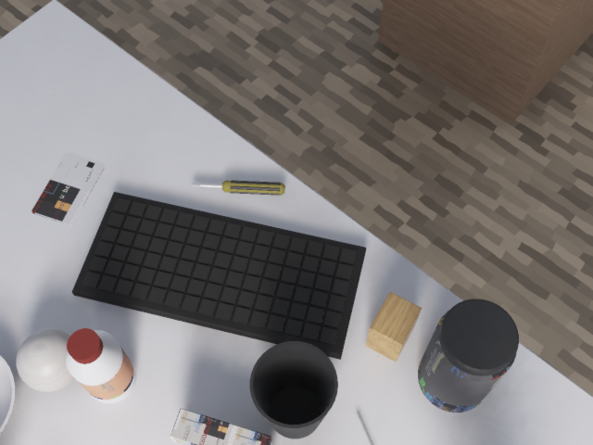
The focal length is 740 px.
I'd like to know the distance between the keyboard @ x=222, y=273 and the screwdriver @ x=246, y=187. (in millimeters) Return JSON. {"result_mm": 113}
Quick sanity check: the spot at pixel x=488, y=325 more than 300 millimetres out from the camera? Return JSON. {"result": true}
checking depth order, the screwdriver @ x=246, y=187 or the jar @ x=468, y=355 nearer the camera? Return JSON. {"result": "jar"}
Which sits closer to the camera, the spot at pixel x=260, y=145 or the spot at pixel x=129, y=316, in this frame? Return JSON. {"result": "spot at pixel x=129, y=316"}
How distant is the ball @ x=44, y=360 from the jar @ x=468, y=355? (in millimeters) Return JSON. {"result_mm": 403}
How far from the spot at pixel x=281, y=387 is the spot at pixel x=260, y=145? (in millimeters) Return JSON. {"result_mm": 1142}
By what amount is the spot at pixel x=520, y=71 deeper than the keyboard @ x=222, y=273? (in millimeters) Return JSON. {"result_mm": 888}
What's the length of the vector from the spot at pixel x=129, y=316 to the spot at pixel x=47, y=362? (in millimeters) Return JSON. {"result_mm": 109}
